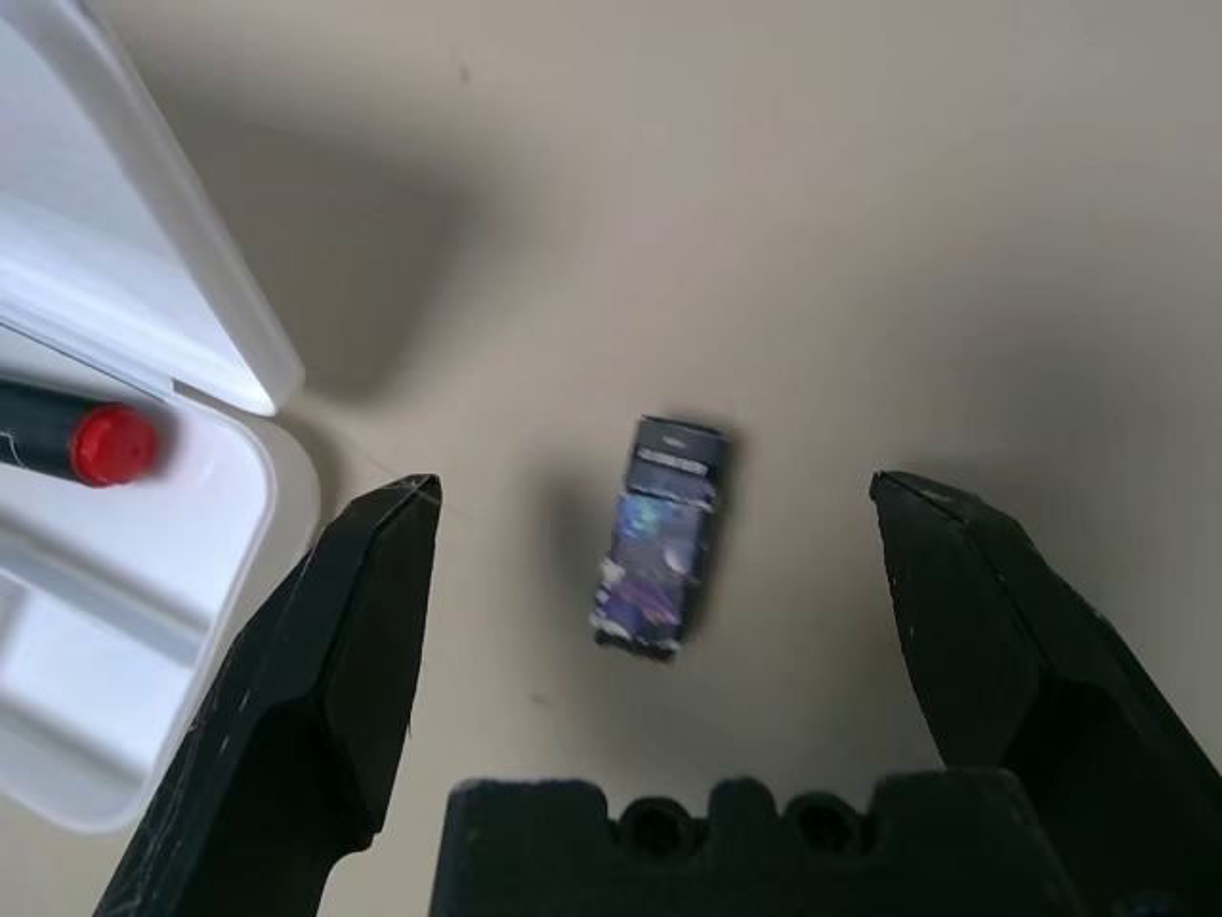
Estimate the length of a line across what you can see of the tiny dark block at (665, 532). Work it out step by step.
Actual size ≈ 4.3 cm
Edge pixels: (635, 654), (693, 422)
Size in pixels = √((693 - 635)² + (654 - 422)²) = 239 px
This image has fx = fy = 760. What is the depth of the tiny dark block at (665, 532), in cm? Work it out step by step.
Distance = focal length · actual size / size in pixels = 760 · 4.3 / 239 = 13.7 cm
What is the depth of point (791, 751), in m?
0.14
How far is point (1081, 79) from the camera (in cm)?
14.4
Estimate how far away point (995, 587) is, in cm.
8.6
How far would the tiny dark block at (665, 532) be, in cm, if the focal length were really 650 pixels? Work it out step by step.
Distance = focal length · actual size / size in pixels = 650 · 4.3 / 239 = 11.7 cm
